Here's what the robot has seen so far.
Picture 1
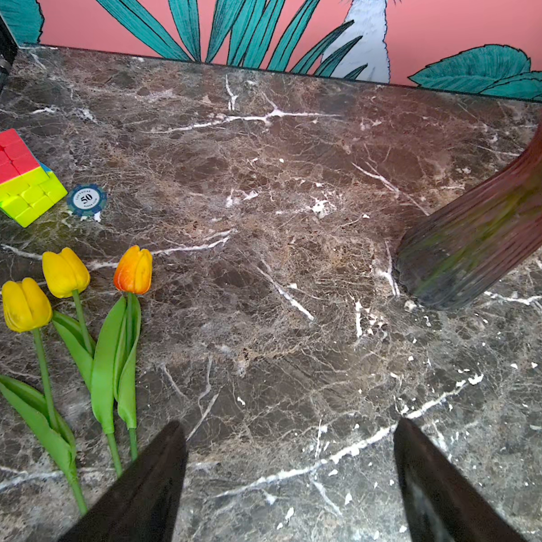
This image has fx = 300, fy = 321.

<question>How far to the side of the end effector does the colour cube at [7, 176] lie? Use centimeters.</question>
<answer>26.0cm to the left.</answer>
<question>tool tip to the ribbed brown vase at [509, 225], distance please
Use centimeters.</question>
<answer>~25.3cm.</answer>
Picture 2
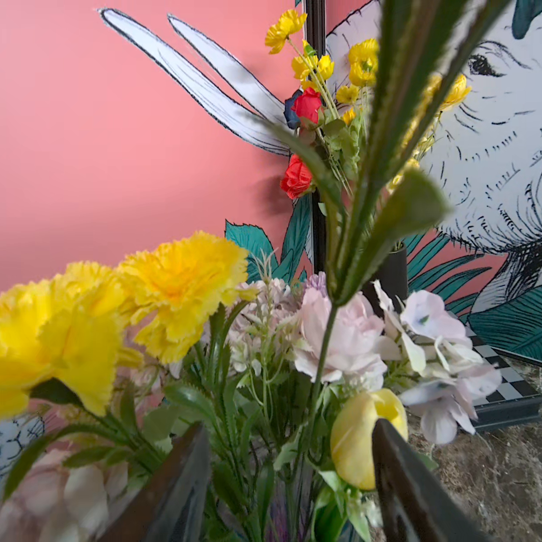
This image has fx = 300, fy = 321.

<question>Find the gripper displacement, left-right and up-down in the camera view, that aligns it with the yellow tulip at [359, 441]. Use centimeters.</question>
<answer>3.1cm to the right, 3.7cm down.</answer>
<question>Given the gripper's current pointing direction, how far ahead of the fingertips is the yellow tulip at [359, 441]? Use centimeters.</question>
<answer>~2.3cm.</answer>
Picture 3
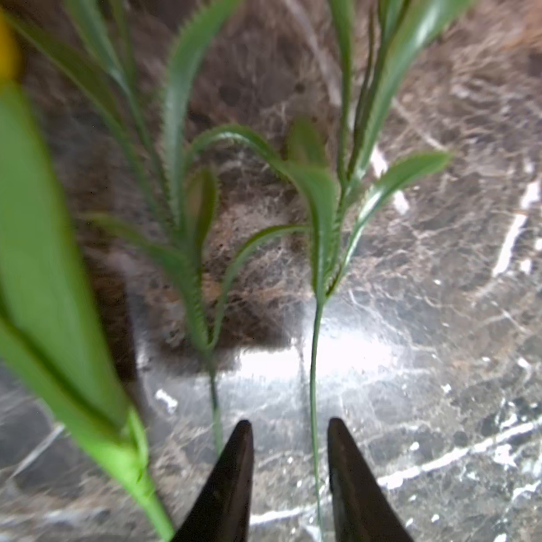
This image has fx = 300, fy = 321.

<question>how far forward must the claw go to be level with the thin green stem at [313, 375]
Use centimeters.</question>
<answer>~2.7cm.</answer>
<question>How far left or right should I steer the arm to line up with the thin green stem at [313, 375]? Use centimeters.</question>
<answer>1.0cm to the right.</answer>
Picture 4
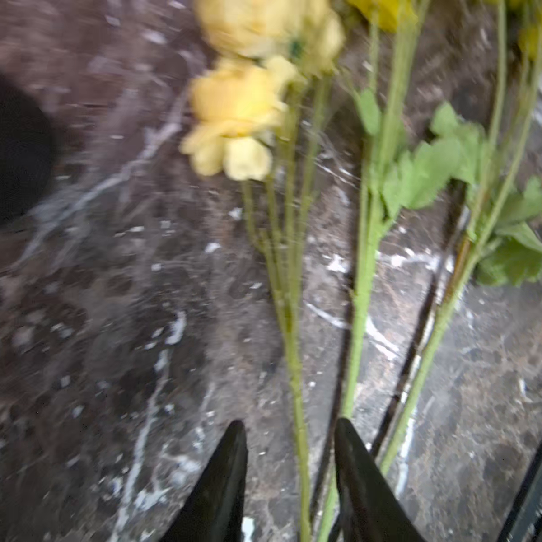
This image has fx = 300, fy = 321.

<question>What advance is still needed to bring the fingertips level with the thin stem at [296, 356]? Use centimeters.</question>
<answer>~9.4cm.</answer>
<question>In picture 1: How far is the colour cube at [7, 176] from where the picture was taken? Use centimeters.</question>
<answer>~28.2cm.</answer>
